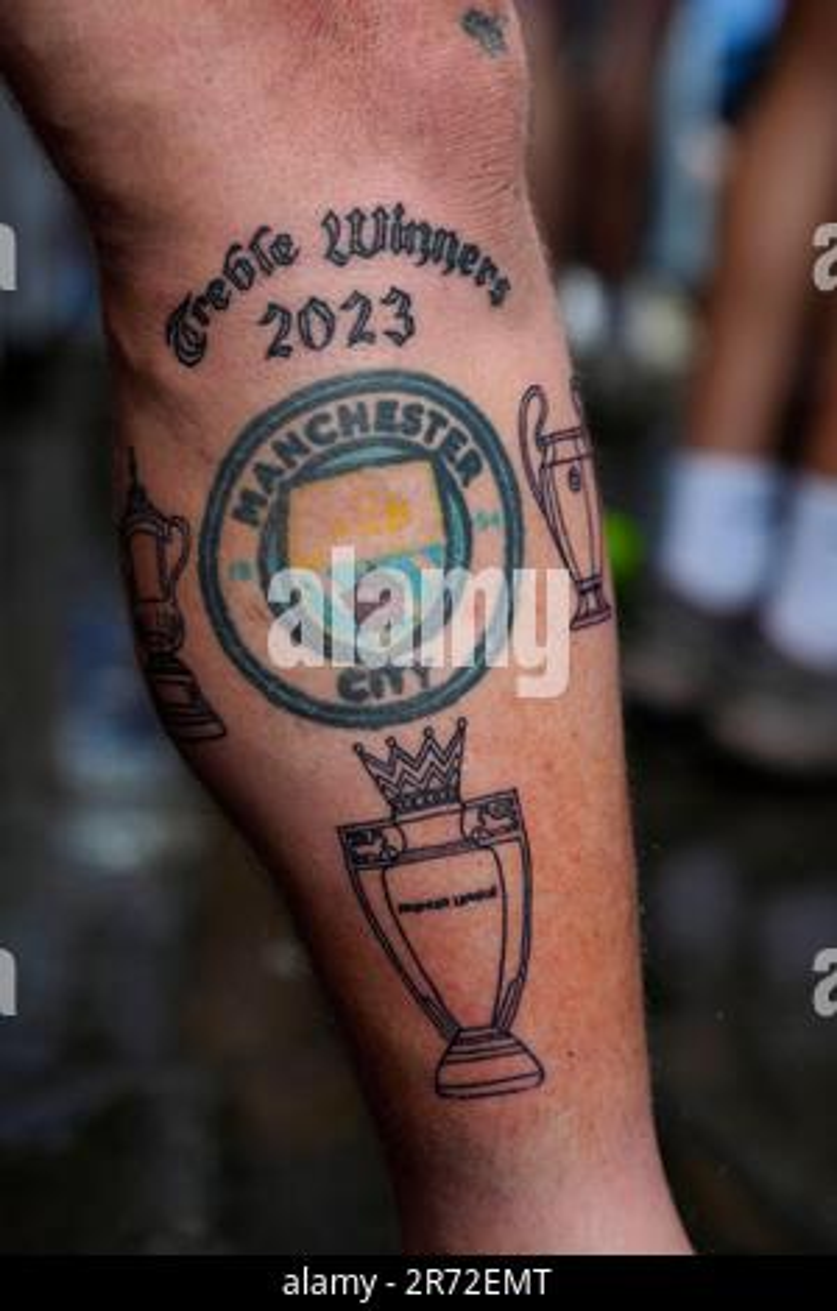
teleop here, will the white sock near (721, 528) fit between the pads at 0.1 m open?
Yes.
